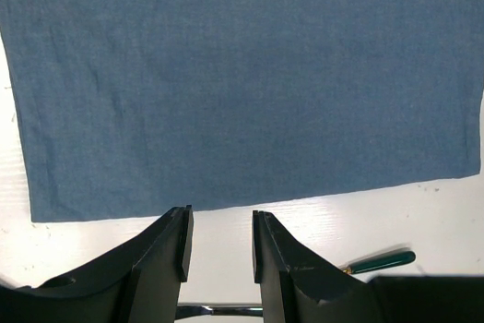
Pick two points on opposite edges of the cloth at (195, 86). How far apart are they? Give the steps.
Physical size ≈ 47.3 cm
Opposite edges: (12, 86), (482, 86)
Size in pixels = 482 - 12 = 470 px
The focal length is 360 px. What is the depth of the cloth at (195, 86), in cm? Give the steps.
Depth = focal length * physical size / size in pixels = 360 * 47.3 / 470 = 36.2 cm
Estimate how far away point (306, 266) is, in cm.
8.8
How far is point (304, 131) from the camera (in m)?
0.365
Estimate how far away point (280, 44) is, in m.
0.336
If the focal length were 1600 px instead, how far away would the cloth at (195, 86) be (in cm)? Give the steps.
Depth = focal length * physical size / size in pixels = 1600 * 47.3 / 470 = 161.0 cm
